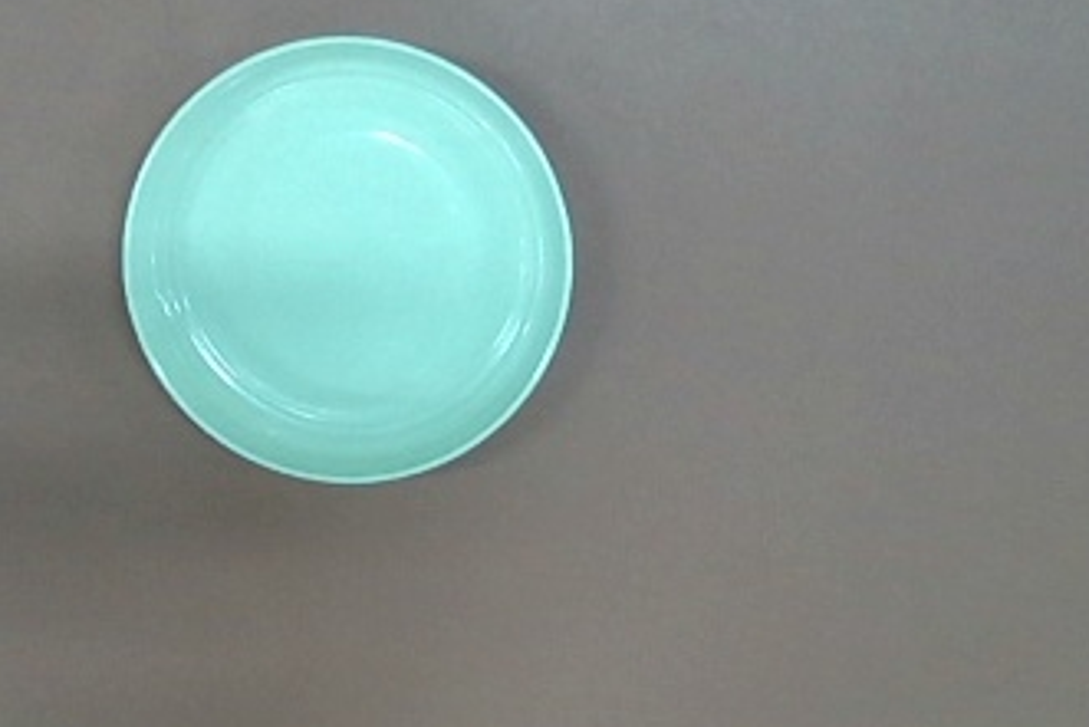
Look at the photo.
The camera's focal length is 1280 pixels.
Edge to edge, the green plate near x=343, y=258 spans 8 inches.
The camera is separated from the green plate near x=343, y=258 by 23 inches.
